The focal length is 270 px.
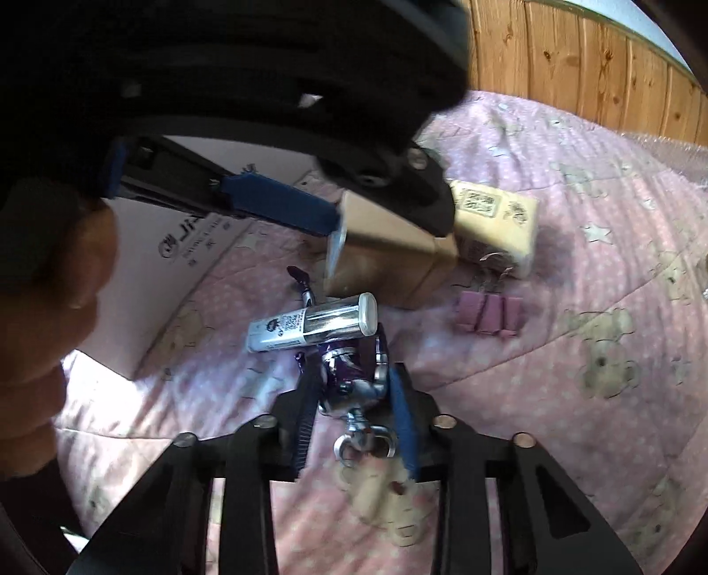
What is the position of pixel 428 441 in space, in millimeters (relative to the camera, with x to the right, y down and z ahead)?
(22, 43, 72)

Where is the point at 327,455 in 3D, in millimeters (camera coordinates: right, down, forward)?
(-13, 73, 112)

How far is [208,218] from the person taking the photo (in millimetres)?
185

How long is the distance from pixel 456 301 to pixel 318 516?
0.430ft

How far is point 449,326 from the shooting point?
13.6 centimetres

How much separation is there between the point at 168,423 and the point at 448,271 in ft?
0.626

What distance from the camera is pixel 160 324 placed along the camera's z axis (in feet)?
0.584

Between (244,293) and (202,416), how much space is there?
0.296 feet

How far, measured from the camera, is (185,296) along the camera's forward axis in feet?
0.633

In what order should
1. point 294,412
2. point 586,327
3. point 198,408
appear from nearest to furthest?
point 294,412, point 586,327, point 198,408

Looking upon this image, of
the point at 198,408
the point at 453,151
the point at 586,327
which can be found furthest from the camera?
the point at 453,151

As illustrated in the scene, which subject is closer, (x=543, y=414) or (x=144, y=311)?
(x=543, y=414)

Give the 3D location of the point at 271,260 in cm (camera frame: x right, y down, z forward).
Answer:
(-6.1, -2.9, 19.4)

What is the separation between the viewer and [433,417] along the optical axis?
81 millimetres

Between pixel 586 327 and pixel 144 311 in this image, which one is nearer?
pixel 586 327

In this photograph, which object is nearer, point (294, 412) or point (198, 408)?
point (294, 412)

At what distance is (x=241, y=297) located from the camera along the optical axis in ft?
0.591

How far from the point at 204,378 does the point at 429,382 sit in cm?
13.4

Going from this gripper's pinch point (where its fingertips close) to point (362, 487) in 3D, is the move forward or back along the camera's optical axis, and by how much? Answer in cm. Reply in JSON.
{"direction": "back", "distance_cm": 2.9}

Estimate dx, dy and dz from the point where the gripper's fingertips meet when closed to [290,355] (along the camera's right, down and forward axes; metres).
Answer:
(-0.036, -0.006, 0.017)

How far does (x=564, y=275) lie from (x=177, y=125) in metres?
0.193

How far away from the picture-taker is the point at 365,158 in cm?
4.8

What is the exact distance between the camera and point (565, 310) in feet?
0.398

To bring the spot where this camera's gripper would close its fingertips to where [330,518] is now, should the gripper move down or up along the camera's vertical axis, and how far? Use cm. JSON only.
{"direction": "down", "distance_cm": 6.3}

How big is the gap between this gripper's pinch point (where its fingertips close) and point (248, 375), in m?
0.064

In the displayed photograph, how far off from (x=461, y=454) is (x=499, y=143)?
30.3 cm

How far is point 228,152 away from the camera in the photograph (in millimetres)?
175
